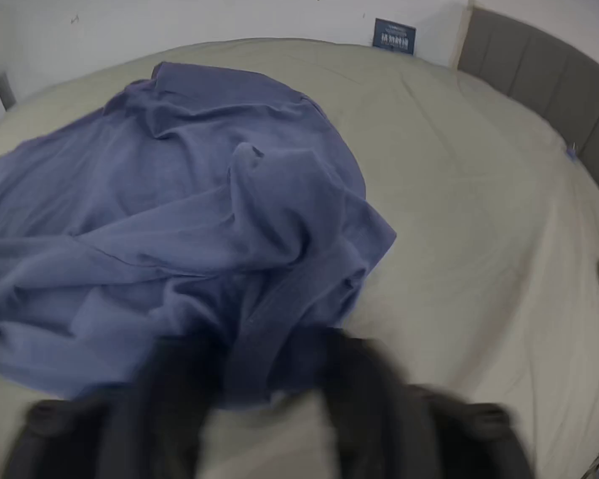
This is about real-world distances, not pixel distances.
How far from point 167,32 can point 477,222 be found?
103.6 centimetres

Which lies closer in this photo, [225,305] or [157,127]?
[225,305]

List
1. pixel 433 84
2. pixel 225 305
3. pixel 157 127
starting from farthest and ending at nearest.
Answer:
1. pixel 433 84
2. pixel 157 127
3. pixel 225 305

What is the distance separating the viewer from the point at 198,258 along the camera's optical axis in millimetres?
107

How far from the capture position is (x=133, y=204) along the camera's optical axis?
134 millimetres

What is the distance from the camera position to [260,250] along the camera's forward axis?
0.111 metres

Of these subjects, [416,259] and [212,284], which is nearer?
[212,284]

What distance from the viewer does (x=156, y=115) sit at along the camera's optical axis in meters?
0.178

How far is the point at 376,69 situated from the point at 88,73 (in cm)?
112.8

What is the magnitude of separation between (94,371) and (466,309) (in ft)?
0.683

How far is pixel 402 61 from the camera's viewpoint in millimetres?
487

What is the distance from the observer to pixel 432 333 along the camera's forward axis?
0.117 meters

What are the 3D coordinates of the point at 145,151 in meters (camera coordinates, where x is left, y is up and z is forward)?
(0.128, 0.074, 0.164)

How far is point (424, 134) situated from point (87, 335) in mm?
339

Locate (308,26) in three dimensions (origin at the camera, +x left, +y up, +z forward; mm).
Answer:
(-58, 747, 625)

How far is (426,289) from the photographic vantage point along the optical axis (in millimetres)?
133

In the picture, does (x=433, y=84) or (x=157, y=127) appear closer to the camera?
(x=157, y=127)

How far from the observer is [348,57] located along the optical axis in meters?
0.445

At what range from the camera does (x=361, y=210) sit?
137 mm

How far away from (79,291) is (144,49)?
1005mm

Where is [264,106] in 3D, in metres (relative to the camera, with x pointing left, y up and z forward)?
(0.029, 0.119, 0.190)

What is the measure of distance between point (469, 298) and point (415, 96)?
325 millimetres

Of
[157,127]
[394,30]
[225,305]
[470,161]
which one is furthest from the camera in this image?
[394,30]
